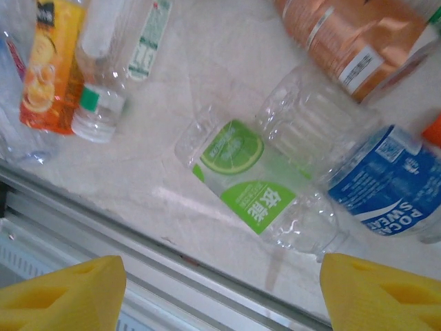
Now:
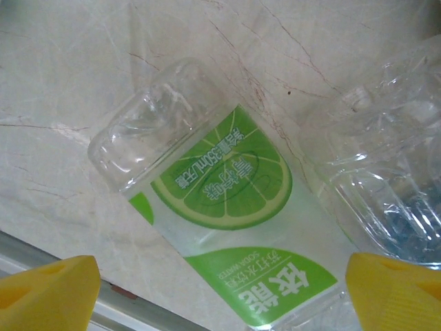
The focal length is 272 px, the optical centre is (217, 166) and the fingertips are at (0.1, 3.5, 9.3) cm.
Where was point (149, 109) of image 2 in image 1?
[196, 127]
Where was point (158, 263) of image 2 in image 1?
[202, 230]
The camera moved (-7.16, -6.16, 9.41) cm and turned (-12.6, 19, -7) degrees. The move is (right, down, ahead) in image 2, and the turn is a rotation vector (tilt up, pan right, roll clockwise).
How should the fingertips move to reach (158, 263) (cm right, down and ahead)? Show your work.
Same point in image 1: (202, 230)
Lens distortion: small
With the camera's turn undone = (202, 230) rotated by (12.6, -19, 7) degrees = (103, 163)
Parallax in y = 163 - 263 = -100 px
Pixels from centre = 163 - 166 = -3 px
Depth = (focal length × move down - pixels from centre × move ahead) / parallax = (272 × (-6.16) - (-3) × 9.41) / (-100) = (-1675.52 - (-28.23)) / (-100) = -1647.29 / (-100) = 16.5 cm
Right of the camera = (x - centre x) × depth / focal length = (158 - 217) × 16.5 / 272 = -3.6 cm
Down from the camera = (y - centre y) × depth / focal length = (263 - 166) × 16.5 / 272 = 5.9 cm
Offset = (right, down, depth) - fingertips = (-3.6, 5.9, 16.5) - (0.1, 3.5, 9.3) = (-3.7, 2.4, 7.2) cm
Between the fingers? no
